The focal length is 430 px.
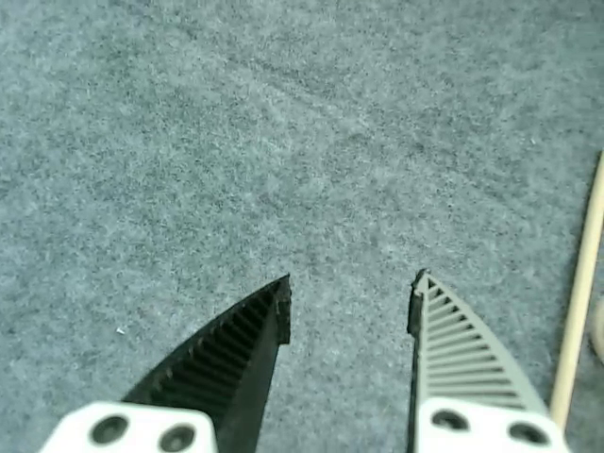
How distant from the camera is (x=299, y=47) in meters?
0.18

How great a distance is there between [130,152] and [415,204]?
11.8 cm

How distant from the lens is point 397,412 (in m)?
0.16

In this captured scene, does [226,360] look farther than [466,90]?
No

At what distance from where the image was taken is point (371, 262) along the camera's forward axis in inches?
6.61

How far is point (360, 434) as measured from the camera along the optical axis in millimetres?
159

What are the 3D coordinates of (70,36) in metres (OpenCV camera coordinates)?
(-0.099, -0.082, 0.184)

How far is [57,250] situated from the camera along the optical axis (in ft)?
0.56

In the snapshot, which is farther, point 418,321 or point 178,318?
point 178,318

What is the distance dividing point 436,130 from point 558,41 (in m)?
0.07

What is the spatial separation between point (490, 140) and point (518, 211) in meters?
0.03

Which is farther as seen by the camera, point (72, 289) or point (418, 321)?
point (72, 289)

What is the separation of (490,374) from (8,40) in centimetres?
22.0

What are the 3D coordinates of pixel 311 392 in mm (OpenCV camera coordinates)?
(4, 62, 160)

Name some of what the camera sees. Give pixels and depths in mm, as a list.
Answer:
- loose chopstick (580, 302): 160 mm

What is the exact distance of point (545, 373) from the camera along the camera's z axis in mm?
162

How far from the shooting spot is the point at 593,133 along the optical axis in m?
0.17

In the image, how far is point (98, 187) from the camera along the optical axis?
0.17m
